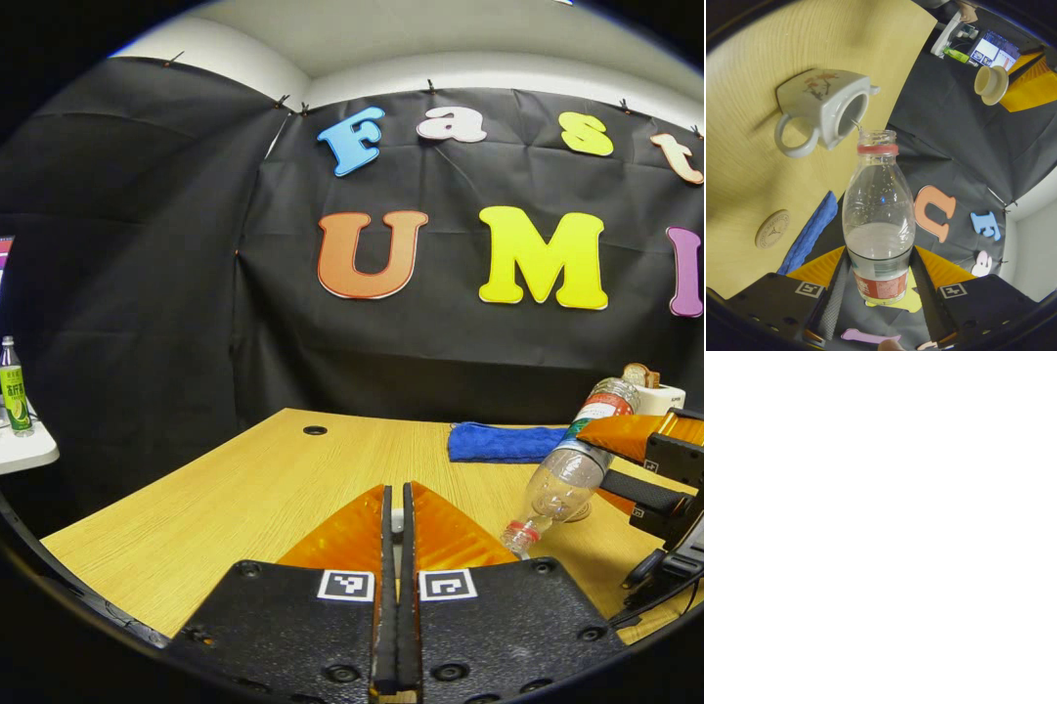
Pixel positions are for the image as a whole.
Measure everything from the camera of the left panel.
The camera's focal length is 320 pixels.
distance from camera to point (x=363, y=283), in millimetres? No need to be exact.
801 millimetres.
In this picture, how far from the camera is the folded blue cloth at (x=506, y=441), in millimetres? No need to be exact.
526 millimetres.
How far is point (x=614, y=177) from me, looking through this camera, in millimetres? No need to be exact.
533 millimetres.
